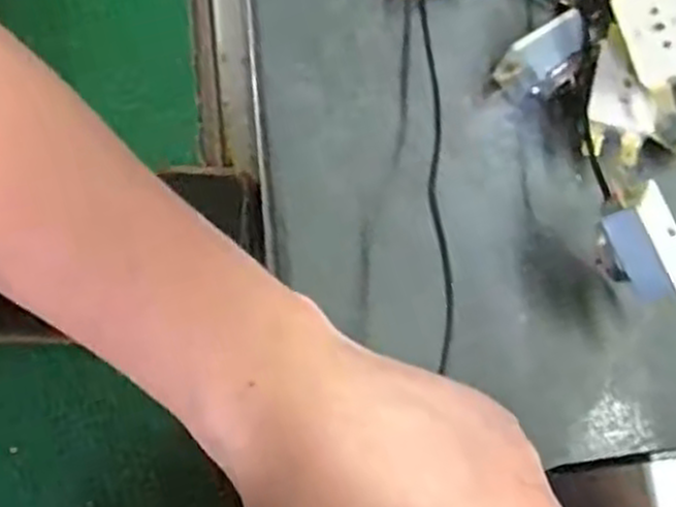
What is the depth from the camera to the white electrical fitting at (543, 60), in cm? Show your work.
Edges: (493, 87), (584, 28)
Actual size across the view ≈ 4.7 cm
Size in the image = √((584 − 493)² + (87 − 28)²) = 108 px
Focal length ≈ 820 px
Distance = focal length × actual size / size in the image = 820 × 4.7 / 108 = 35.7 cm
